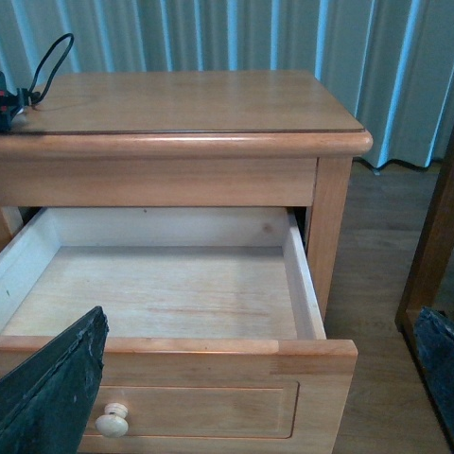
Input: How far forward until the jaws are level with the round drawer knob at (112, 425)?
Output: That'd be 3.9 in.
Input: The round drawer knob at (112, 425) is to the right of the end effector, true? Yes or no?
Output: no
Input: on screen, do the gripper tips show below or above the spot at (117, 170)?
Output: In the camera image, the gripper tips are below the spot at (117, 170).
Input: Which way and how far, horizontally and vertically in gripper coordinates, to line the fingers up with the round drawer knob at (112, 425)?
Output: Move the gripper 3.7 in left and 8.1 in down.
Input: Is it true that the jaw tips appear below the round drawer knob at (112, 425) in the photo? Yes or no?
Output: No.
